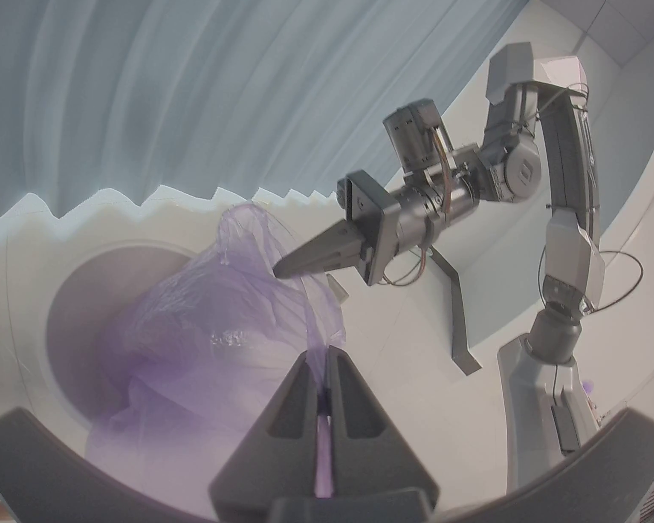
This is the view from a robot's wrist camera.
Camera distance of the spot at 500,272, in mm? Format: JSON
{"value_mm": 1249}
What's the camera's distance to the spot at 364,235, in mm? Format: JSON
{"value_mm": 184}
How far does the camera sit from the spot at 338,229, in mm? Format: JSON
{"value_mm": 187}
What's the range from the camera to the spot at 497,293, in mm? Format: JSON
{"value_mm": 1097}
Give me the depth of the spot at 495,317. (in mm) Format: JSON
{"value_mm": 941}
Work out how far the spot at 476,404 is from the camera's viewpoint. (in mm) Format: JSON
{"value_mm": 833}
